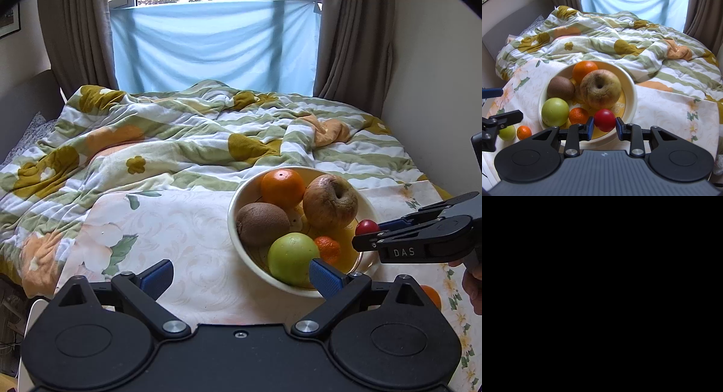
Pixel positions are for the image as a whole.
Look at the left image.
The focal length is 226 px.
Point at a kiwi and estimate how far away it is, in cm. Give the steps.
Pixel: (263, 224)
Edge pixels: (237, 231), (287, 217)
Size in pixels = √((287 − 237)² + (231 − 217)²) = 52 px
True size ≈ 6.0 cm
Distance from the camera = focal length × true size ÷ size in pixels = 226 × 6.0 ÷ 52 = 26.1 cm
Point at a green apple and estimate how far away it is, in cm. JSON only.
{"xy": [292, 258], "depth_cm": 20.3}
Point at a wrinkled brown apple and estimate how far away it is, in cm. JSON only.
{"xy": [330, 201], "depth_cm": 23.8}
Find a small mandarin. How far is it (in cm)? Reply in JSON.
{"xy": [328, 249], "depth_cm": 22.6}
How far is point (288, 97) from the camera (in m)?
1.056
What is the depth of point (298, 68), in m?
1.199
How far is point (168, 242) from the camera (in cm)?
27.2
